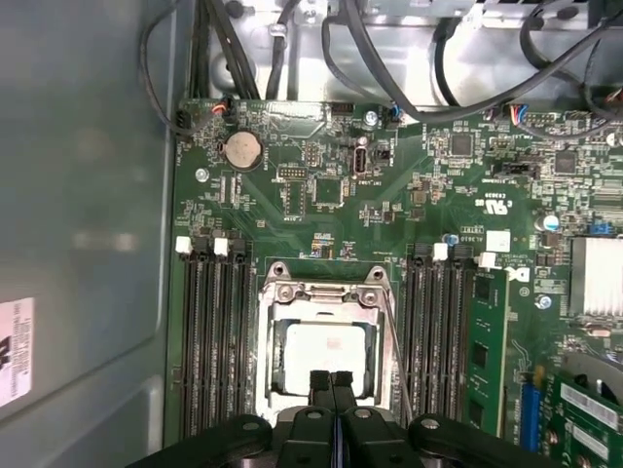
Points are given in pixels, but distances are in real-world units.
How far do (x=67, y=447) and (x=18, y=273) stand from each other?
0.237 ft

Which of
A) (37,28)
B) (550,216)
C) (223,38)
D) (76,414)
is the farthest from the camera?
(223,38)

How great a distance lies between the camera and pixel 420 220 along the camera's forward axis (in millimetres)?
216

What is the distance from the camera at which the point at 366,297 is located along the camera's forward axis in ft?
0.692

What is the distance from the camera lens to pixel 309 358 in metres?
0.210

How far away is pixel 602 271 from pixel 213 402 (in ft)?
0.734

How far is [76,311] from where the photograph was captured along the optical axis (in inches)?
5.57

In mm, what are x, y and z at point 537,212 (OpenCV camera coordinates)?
(128, -15, 214)

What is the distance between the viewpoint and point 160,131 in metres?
0.206

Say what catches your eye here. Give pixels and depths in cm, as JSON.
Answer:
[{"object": "green card", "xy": [485, 351], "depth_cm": 19.3}, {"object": "coin battery", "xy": [241, 149], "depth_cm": 21.4}, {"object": "grey case wall", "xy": [88, 195], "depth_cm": 14.5}, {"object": "cpu cover", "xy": [315, 290], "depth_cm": 21.2}]

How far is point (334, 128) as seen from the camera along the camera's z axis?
0.219 metres

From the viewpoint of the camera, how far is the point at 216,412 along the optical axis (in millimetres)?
217

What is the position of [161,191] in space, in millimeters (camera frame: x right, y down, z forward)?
(-81, -26, 211)

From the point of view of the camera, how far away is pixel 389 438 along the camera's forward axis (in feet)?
0.322

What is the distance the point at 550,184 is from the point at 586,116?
0.043 metres

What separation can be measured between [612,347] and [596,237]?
0.063 meters

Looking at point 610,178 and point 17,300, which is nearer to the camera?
point 17,300

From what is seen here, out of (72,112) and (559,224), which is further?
(559,224)
